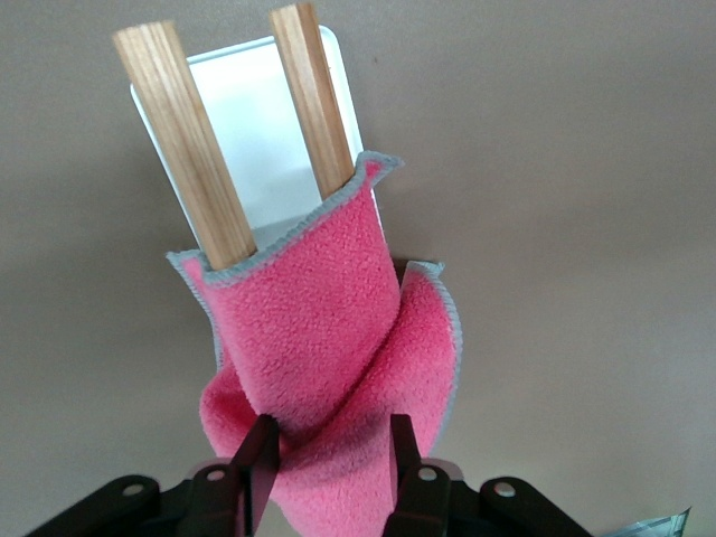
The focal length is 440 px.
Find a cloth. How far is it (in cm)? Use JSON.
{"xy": [329, 347], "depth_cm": 14.7}
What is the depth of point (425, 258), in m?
0.295
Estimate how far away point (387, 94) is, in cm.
24.6
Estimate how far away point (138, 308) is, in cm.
26.2
